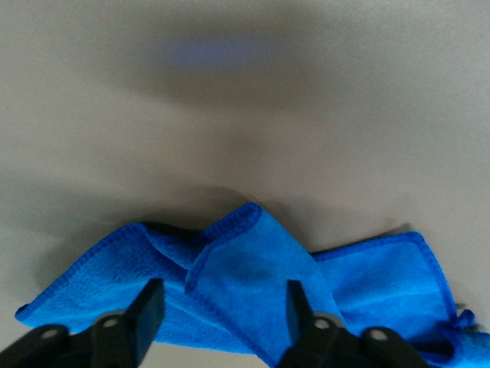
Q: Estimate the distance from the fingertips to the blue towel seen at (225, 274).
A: 1.7 cm
